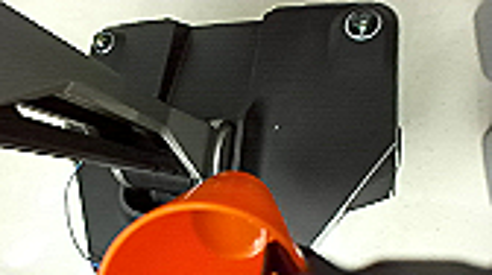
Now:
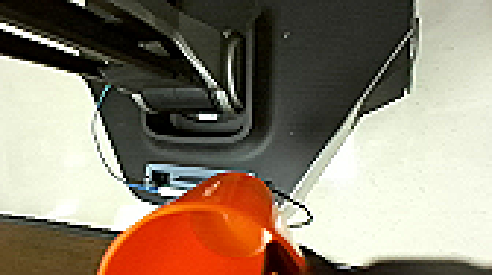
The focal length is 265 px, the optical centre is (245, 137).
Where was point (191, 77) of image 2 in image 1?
[175, 168]
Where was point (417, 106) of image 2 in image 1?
[401, 202]
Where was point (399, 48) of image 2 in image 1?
[384, 157]
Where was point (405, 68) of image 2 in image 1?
[391, 174]
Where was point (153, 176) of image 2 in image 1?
hidden
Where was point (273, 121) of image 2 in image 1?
hidden
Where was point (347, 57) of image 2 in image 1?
[334, 158]
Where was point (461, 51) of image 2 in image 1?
[441, 153]
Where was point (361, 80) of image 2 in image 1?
[347, 184]
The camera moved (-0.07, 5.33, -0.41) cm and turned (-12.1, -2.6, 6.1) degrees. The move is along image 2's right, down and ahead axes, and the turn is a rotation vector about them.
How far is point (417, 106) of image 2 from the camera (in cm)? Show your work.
Match in image 1: (401, 202)
Lens distortion: small
Corrected for the turn = (401, 202) rotated by (12.1, 2.6, -6.1) degrees = (417, 128)
Disparity in y = 128 - 106 = 22 px
Pixels from centre = 128 - 137 = -9 px
Depth = (focal length * move down - pixels from centre * move ahead) / disparity = (265 * 5.33 - (-9) * (-0.41)) / 22 = (1412.45 - 3.69) / 22 = 1408.76 / 22 = 64.0 cm
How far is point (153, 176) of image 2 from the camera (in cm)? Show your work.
Match in image 1: hidden, so can't triangulate
Depth ~ 50.7 cm
